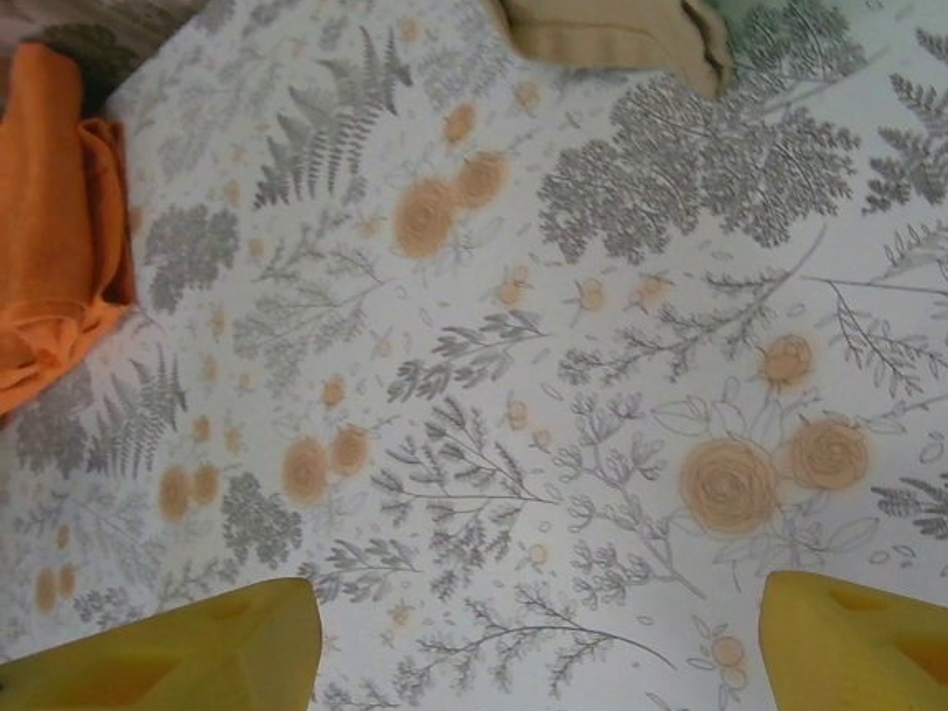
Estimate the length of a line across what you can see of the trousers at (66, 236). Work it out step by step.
Real size ≈ 27.8 cm
Endpoints: (66, 58), (66, 371)
Size in pixels = 371 - 58 = 313 px
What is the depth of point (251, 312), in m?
0.442
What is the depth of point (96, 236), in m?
0.535
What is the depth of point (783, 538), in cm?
24.9
